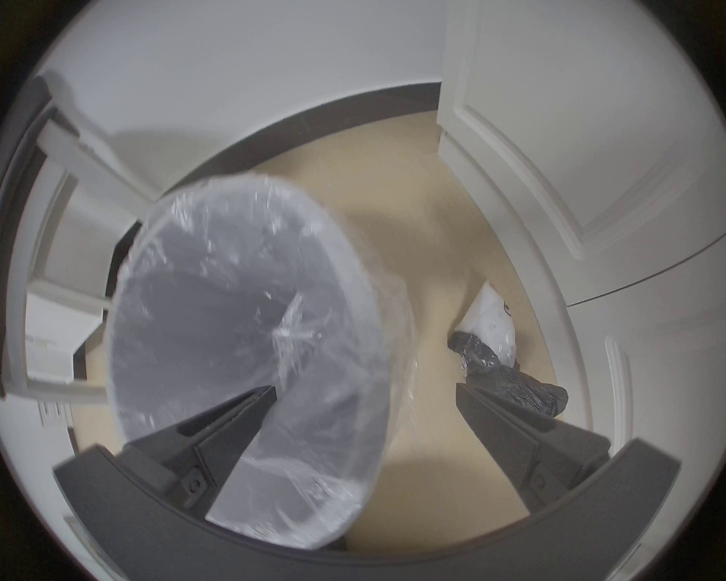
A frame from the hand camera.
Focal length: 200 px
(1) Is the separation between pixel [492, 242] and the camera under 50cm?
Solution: yes
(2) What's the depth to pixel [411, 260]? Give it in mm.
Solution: 327mm
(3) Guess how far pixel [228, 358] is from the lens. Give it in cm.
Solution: 19.2cm
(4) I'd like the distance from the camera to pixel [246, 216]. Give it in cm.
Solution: 10.9cm
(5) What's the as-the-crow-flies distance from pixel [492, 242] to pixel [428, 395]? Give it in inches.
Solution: 11.3in
